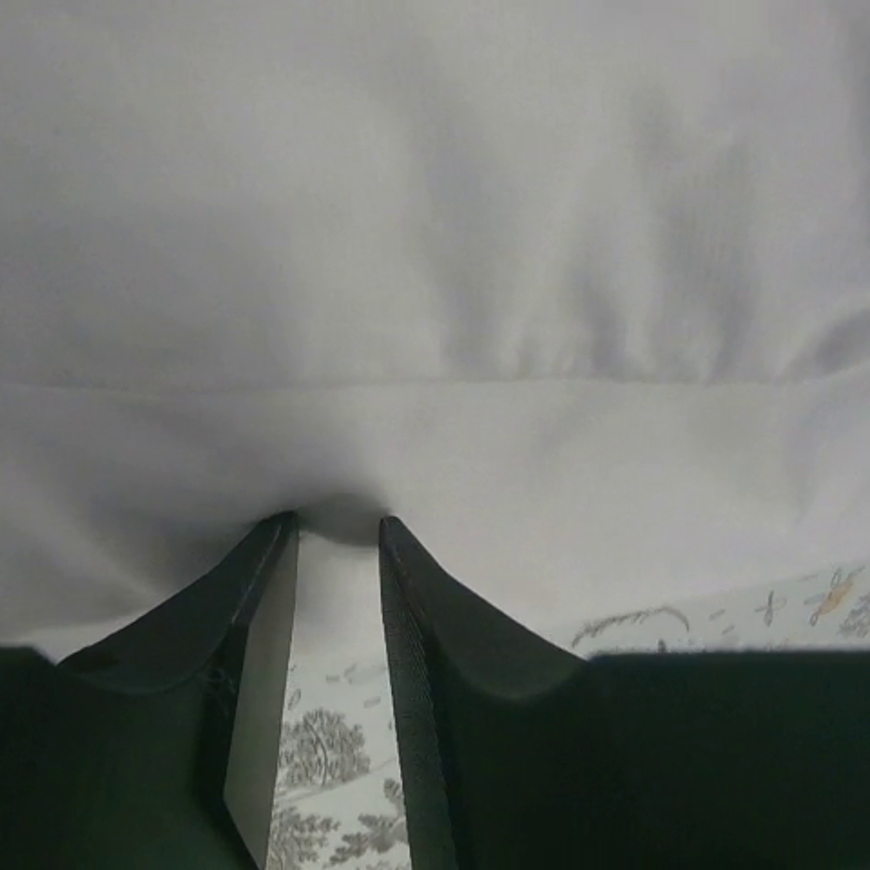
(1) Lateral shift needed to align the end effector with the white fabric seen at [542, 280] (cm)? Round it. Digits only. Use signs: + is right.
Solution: 4
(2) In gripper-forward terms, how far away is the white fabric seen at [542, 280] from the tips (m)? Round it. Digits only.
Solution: 0.04
